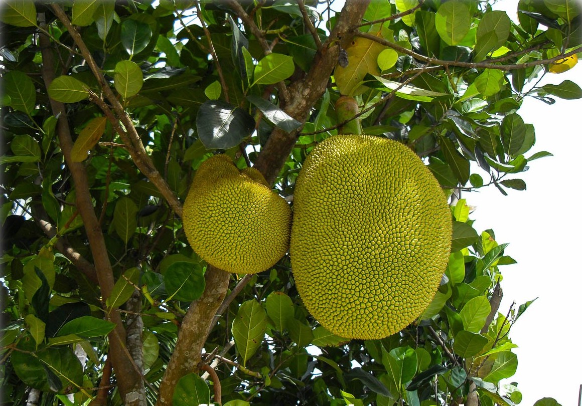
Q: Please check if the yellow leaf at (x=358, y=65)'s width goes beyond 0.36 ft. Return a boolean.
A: false
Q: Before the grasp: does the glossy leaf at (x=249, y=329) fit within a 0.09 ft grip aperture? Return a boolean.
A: false
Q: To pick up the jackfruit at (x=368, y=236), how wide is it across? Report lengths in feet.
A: I'd estimate 1 ft.
